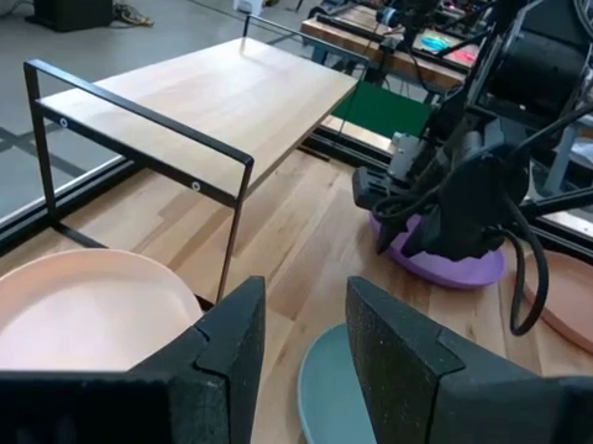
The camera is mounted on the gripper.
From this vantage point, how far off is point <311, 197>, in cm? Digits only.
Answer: 60.5
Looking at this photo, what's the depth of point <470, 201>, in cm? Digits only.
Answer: 34.2
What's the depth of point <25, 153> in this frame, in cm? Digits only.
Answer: 181.7
